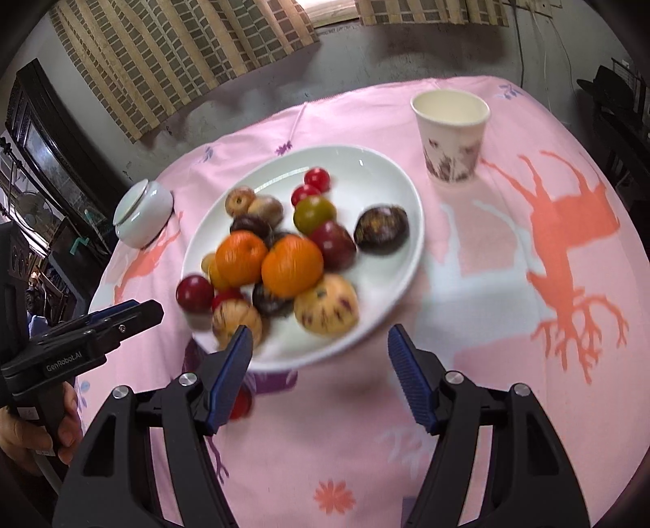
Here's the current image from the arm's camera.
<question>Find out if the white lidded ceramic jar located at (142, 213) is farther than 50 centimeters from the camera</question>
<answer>nope</answer>
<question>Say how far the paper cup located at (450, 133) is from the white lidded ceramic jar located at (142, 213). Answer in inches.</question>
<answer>about 18.2 inches</answer>
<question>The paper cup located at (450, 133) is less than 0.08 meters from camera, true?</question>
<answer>nope</answer>
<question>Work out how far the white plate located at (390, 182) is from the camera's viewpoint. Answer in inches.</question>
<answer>about 8.9 inches</answer>
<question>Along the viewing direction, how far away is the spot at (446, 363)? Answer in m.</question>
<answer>about 0.149 meters</answer>
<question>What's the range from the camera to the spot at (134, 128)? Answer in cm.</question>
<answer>about 75.1 centimeters</answer>
